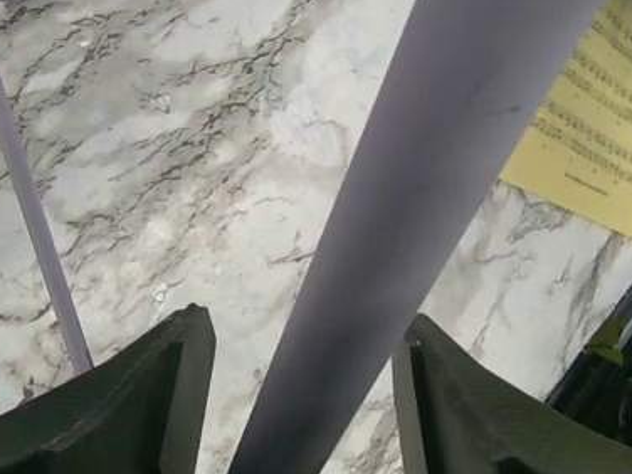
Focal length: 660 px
if the hand moves 8.9 centimetres straight ahead, does it still fall short of the tripod leg at x=22, y=184
Yes or no? No
What left-right shift would put the TCP in line with the tripod leg at x=22, y=184? 9 centimetres to the left
